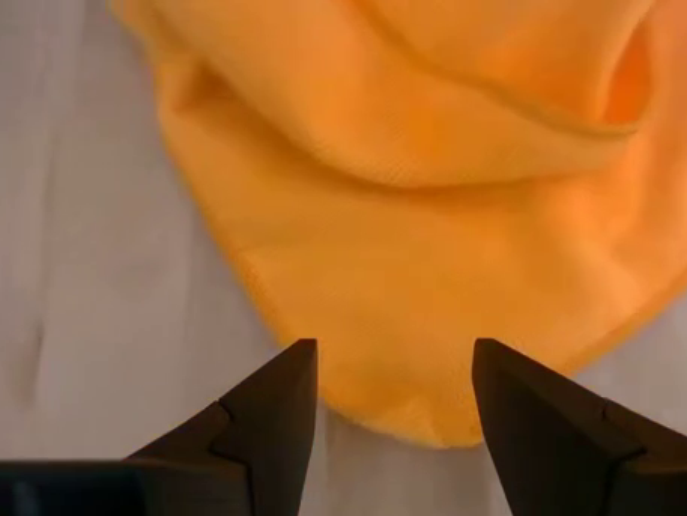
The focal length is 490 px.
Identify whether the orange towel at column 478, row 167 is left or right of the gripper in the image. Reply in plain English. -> Horizontally, the orange towel is offset from the gripper to the right.
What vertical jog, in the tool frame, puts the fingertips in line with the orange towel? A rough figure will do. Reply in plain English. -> According to the wrist camera, the orange towel sits relative to the claw's center line at 3 centimetres up.
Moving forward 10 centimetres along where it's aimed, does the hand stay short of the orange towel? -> No.
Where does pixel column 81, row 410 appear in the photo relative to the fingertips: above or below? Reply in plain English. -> Pixel column 81, row 410 appears below the fingertips in the photo.
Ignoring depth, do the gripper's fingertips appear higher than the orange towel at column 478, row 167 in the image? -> No.
